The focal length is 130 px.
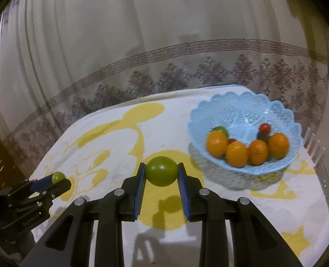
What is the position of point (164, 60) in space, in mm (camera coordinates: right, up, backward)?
(3, 284, -469)

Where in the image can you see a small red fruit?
(265,127)

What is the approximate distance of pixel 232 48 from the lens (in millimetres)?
399

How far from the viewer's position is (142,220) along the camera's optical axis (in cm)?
16.7

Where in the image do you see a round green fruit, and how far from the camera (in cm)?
(161,171), 10.7 cm

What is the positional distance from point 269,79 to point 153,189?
1.738 ft

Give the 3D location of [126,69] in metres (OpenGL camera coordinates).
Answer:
(-0.158, 0.272, -0.506)

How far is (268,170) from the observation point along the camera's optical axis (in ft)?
0.387

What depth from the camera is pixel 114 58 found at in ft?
1.512

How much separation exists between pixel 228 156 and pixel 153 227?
0.151 m

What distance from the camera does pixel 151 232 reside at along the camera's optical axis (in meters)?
0.150

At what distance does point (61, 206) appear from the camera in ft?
0.661

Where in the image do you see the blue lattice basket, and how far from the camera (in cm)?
(245,104), 26.5 cm

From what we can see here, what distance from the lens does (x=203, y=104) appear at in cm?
26.9

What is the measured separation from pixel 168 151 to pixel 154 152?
0.030m

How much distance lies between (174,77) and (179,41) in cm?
15.4

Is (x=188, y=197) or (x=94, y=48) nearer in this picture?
(x=188, y=197)

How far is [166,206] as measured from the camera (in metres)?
0.179

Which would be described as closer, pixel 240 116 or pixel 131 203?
pixel 131 203

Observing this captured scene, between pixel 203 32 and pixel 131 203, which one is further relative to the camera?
pixel 203 32
